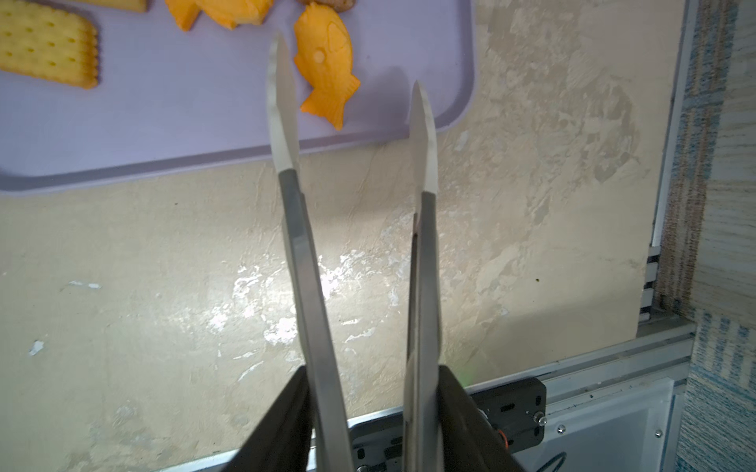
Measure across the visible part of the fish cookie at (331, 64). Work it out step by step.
Real span ≈ 3.3 cm
Edges: (298, 69), (352, 62)
Span in the image = √((352 − 298)² + (69 − 62)²) = 54 px
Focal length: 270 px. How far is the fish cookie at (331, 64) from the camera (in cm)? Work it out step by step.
Distance from the camera = focal length × real span ÷ span in the image = 270 × 3.3 ÷ 54 = 16.5 cm
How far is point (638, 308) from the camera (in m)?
0.29
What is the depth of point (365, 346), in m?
0.22
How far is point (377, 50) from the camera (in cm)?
18.2
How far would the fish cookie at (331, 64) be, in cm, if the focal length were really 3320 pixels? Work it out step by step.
Distance from the camera = focal length × real span ÷ span in the image = 3320 × 3.3 ÷ 54 = 202.9 cm
